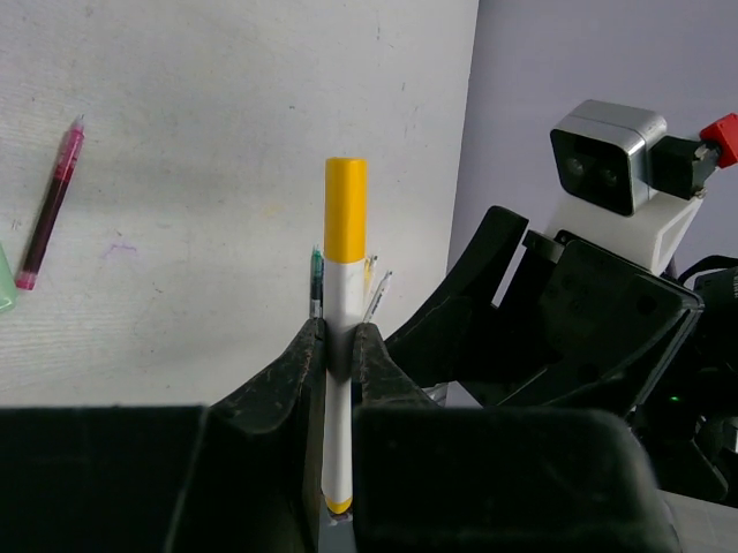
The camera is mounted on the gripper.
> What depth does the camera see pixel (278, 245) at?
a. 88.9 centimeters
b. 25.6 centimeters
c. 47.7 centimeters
c. 47.7 centimeters
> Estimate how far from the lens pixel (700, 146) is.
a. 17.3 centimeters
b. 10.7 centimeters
a. 17.3 centimeters
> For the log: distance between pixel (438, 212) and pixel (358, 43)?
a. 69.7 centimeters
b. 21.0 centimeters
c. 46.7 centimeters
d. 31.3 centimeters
d. 31.3 centimeters
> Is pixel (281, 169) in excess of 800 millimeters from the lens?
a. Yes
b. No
b. No
